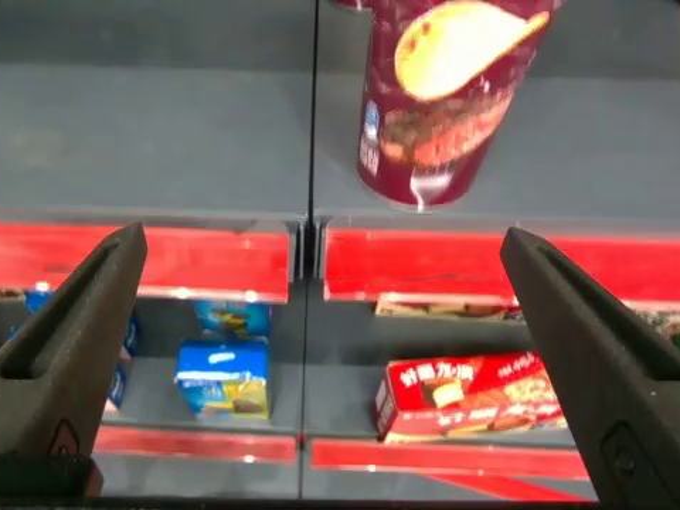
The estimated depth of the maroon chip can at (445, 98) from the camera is 20 centimetres.
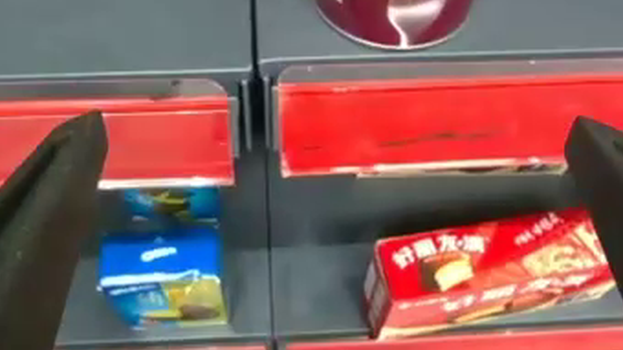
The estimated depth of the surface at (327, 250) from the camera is 60 centimetres.
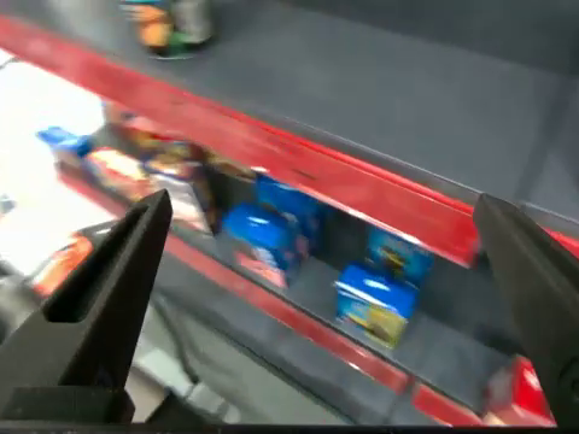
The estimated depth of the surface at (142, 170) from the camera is 63 centimetres.
